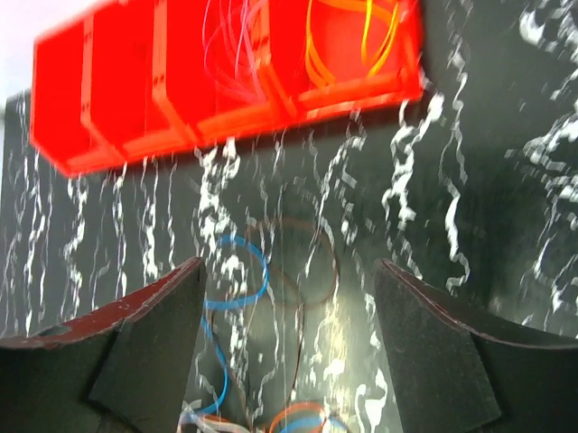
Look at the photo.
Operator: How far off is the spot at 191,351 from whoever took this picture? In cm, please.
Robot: 12.9 cm.
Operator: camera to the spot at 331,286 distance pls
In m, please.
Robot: 0.335 m.
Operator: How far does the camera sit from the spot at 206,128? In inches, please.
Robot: 14.5 in.
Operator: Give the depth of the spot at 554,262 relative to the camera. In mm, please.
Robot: 257 mm.
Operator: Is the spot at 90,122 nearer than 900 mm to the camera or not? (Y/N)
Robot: Y.
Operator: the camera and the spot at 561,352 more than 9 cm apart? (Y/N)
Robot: N.
